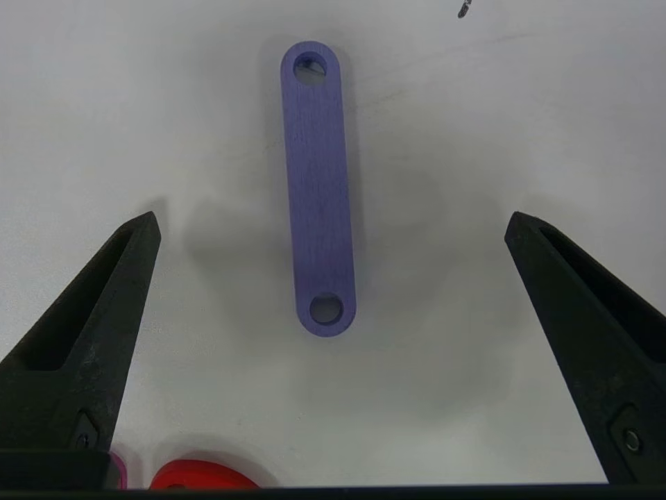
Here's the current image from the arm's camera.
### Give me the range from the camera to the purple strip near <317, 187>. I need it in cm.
~13.2 centimetres.

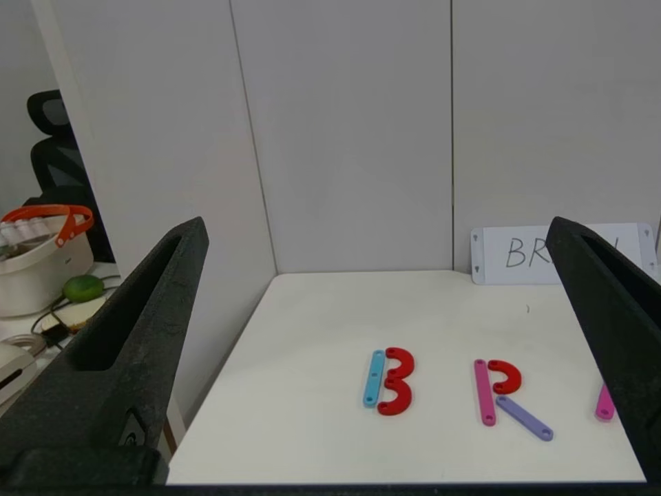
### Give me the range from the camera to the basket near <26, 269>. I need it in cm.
~99.3 centimetres.

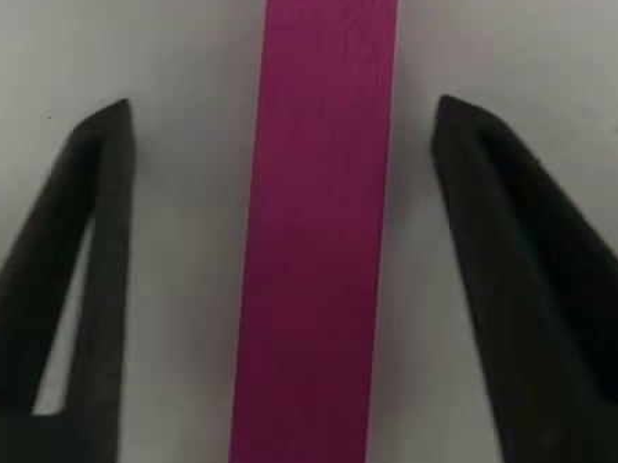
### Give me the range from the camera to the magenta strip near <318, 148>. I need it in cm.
~12.2 centimetres.

